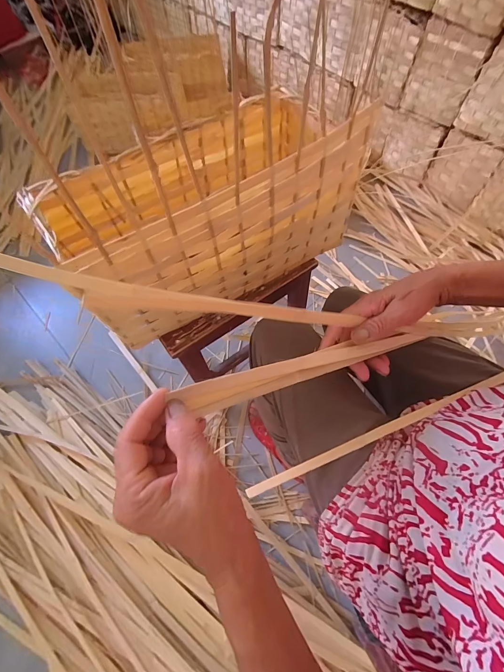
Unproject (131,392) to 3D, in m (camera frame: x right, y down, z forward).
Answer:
(-0.344, 0.163, 0.873)

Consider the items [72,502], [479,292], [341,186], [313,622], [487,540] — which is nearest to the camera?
[487,540]

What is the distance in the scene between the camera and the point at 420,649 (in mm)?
263

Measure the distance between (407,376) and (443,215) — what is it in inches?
35.79

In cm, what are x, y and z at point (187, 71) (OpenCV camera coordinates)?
(-28.0, -114.9, 135.9)

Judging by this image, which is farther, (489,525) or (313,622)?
(313,622)

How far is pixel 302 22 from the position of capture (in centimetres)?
114.8

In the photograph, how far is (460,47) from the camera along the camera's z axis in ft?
2.684

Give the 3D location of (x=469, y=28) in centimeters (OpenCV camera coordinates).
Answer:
(55.0, -77.5, 78.5)

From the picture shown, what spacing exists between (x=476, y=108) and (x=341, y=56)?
19.79 inches

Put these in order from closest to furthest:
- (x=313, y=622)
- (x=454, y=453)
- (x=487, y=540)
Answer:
(x=487, y=540) < (x=454, y=453) < (x=313, y=622)

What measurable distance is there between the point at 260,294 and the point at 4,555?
83.5 cm

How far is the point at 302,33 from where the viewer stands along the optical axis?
1.168m

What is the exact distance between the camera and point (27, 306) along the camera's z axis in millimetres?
1024

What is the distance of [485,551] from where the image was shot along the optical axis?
8.41 inches

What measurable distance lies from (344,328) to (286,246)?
18.2 cm

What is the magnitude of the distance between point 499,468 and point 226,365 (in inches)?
20.85

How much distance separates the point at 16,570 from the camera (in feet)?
2.213

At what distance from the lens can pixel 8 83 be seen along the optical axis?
1.774m

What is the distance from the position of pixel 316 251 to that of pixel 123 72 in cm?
121.9

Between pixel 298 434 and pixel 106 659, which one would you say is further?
pixel 106 659

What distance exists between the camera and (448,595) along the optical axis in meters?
0.233
